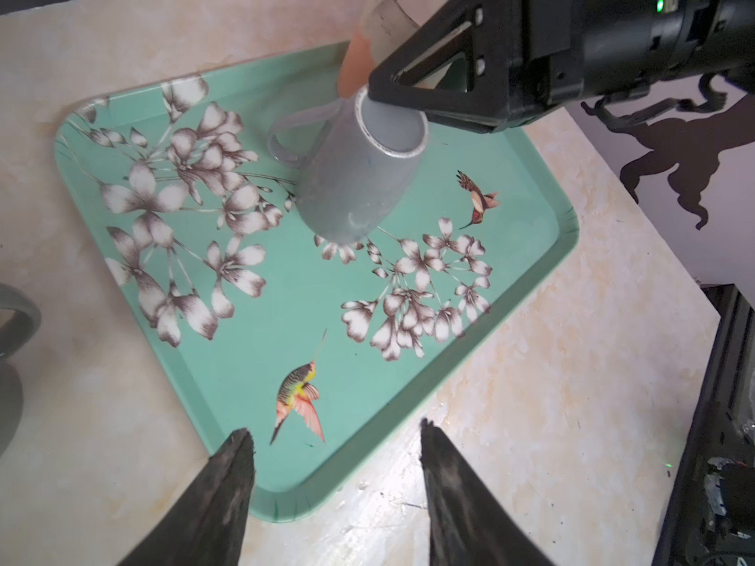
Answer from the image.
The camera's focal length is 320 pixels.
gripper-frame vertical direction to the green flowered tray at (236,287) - down
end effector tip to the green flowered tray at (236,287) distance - 0.169 meters
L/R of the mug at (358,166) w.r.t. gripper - right
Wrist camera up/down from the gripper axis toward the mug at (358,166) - up
